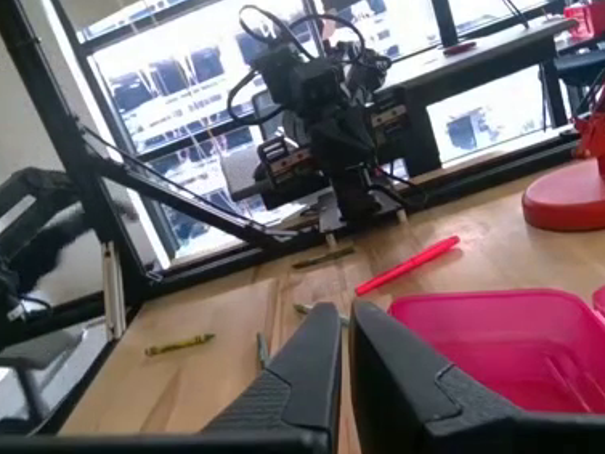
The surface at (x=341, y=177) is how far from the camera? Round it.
74 cm
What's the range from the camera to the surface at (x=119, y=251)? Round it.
77 cm
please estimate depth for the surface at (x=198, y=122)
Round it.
277 cm
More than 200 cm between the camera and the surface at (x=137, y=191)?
No
